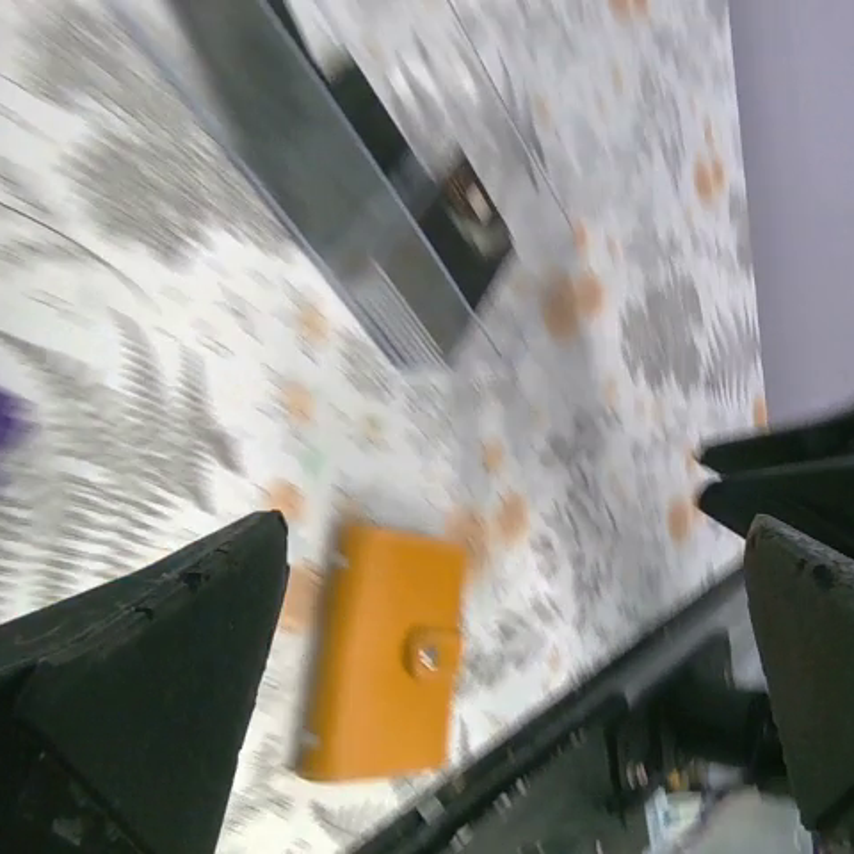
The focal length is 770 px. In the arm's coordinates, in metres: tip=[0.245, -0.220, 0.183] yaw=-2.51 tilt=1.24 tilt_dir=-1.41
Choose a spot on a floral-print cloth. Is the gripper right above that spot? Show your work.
Floral-print cloth: pixel (9, 203)
Where the gripper would land: (92, 530)
Error right in the picture ≈ -0.034 m
Error up in the picture ≈ 0.101 m
Picture right, in the arm's axes = (cos(yaw), sin(yaw)) = (cos(-2.51), sin(-2.51)) = (-0.807, -0.590)
Picture up, in the arm's axes = (-sin(yaw), cos(yaw)) = (0.590, -0.807)
Move = error right · picture right + error up · picture up = -0.034 · (-0.807, -0.590) + 0.101 · (0.590, -0.807) = (0.087, -0.061) m
New position = tip + move = (0.245, -0.220) + (0.087, -0.061) = (0.332, -0.281) m
Distance to move = √(0.087² + (-0.061)²) = 0.106 m
Lined up (within 0.02 m)? 0.106 ≥ 0.02, so no
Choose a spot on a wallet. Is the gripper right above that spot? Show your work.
Wallet: pixel (392, 641)
Where the gripper would land: (92, 530)
Error right in the picture ≈ 0.124 m
Error up in the picture ≈ -0.047 m
Picture right, in the arm's axes = (cos(yaw), sin(yaw)) = (cos(-2.51), sin(-2.51)) = (-0.807, -0.590)
Picture up, in the arm's axes = (-sin(yaw), cos(yaw)) = (0.590, -0.807)
Move = error right · picture right + error up · picture up = 0.124 · (-0.807, -0.590) + (-0.047) · (0.590, -0.807) = (-0.128, -0.035) m
New position = tip + move = (0.245, -0.220) + (-0.128, -0.035) = (0.117, -0.255) m
Distance to move = √((-0.128)² + (-0.035)²) = 0.133 m
Lined up (within 0.02 m)? 0.133 ≥ 0.02, so no
